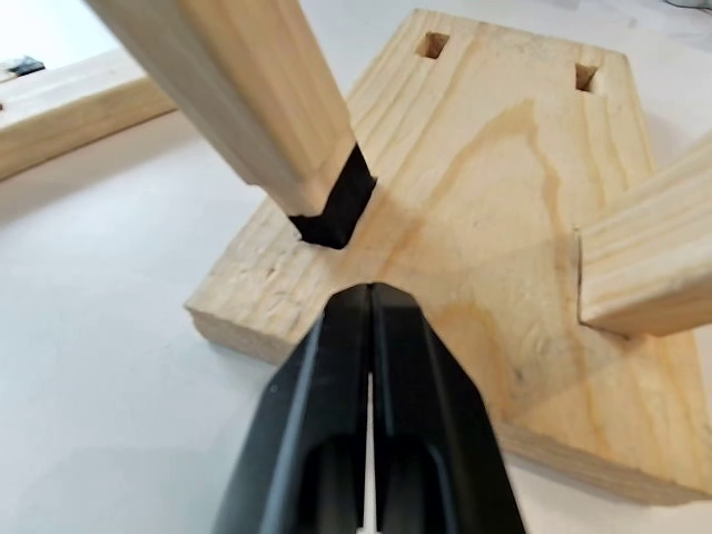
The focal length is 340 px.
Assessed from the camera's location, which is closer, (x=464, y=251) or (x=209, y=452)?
(x=209, y=452)

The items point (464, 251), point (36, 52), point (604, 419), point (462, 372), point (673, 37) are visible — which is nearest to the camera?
point (462, 372)

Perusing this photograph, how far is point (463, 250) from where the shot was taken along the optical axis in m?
0.114

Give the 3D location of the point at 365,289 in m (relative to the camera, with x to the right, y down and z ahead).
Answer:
(0.001, 0.002, 0.093)

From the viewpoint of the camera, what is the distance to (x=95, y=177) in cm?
14.1

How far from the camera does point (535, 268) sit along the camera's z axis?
11.1 centimetres

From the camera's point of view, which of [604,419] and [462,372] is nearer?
[462,372]

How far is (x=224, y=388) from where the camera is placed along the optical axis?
10.2 cm

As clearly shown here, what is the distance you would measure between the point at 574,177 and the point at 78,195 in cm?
19.8

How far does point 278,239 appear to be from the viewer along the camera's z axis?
0.377 feet

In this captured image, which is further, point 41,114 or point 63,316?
point 41,114

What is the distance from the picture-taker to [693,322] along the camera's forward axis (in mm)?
84

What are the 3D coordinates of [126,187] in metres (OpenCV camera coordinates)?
(-0.097, -0.039, 0.139)

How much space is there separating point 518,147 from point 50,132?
0.651ft

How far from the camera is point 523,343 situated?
0.097m

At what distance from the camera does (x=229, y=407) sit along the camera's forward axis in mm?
99

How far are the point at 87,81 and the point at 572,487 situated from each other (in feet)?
0.783

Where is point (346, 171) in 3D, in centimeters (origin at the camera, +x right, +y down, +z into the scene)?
(-0.5, -3.5, 10.5)

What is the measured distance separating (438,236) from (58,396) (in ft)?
0.409

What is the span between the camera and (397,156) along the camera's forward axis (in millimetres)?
138

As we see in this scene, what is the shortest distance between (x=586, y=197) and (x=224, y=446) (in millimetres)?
150

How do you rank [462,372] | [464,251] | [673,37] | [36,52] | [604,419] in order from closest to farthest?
1. [462,372]
2. [604,419]
3. [464,251]
4. [36,52]
5. [673,37]
